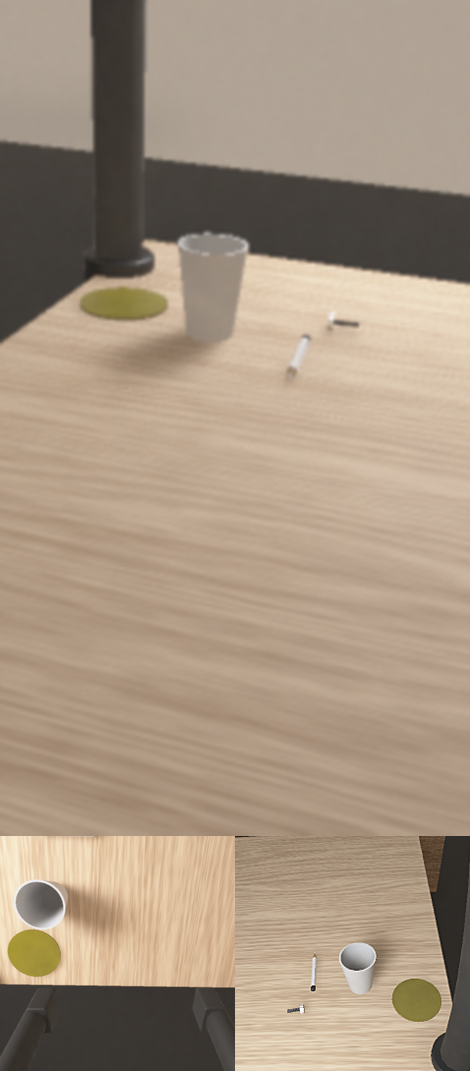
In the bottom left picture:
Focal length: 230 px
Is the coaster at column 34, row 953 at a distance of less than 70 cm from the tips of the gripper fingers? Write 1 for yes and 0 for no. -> 1
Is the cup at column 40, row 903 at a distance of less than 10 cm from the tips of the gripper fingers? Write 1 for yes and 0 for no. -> 0
